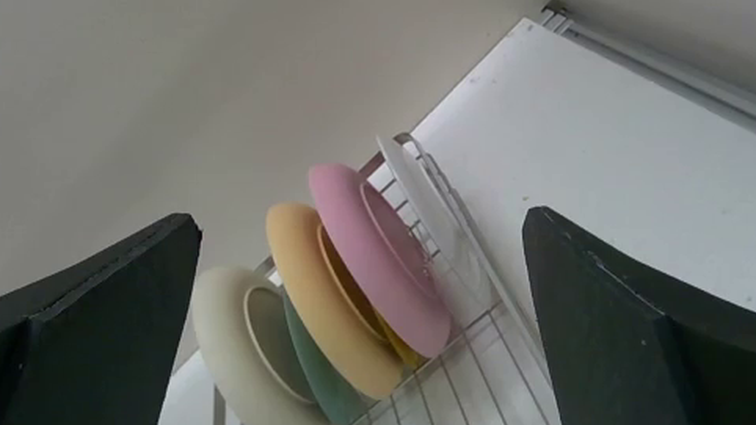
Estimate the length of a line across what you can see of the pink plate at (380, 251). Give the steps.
Physical size ≈ 17.7 cm
Edge pixels: (322, 165), (443, 346)
Apparent size = √((443 − 322)² + (346 − 165)²) = 218 px
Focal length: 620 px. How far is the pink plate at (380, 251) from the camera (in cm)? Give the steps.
Depth = focal length × physical size ÷ apparent size = 620 × 17.7 ÷ 218 = 50.3 cm
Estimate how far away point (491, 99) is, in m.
0.774
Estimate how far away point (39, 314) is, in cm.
8.5
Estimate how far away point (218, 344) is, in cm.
49.3
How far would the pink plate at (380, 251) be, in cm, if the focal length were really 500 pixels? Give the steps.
Depth = focal length × physical size ÷ apparent size = 500 × 17.7 ÷ 218 = 40.6 cm
